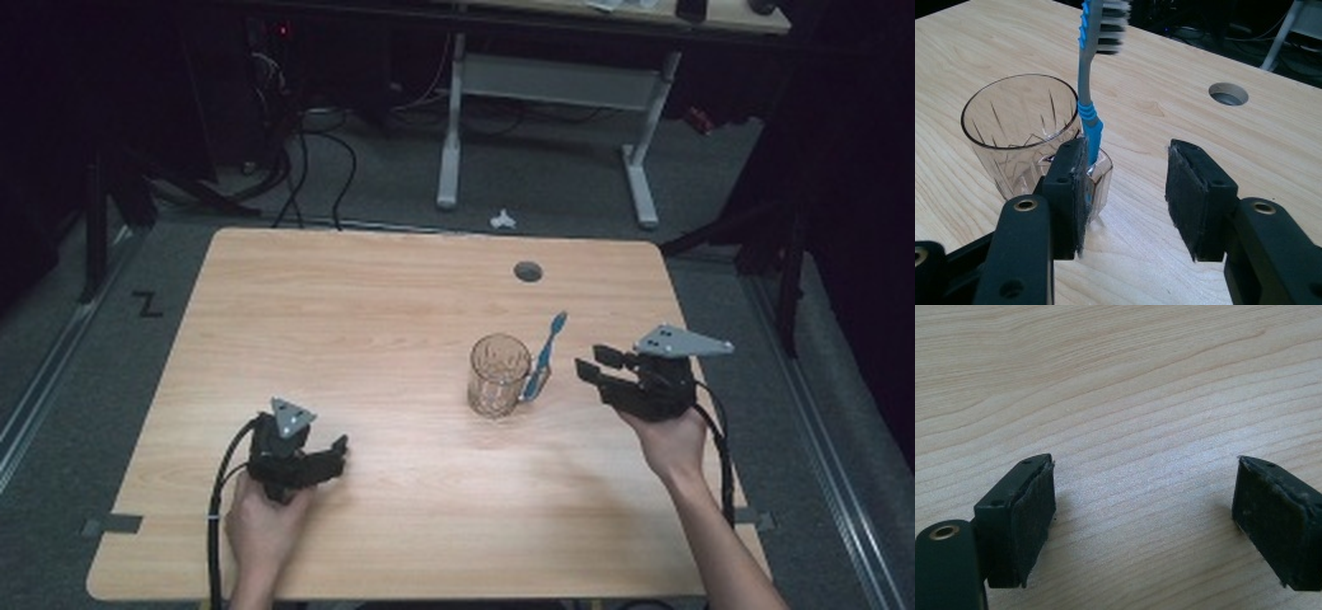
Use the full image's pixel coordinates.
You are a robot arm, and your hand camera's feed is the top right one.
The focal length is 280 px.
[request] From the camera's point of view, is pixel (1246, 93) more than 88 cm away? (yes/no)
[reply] No.
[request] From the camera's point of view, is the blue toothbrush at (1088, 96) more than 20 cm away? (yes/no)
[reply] No.
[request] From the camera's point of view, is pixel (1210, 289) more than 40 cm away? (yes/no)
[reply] No.
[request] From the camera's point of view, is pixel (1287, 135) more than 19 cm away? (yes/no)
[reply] Yes.
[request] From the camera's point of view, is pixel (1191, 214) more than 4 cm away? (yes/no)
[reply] Yes.
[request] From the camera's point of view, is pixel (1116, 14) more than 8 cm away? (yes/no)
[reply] Yes.
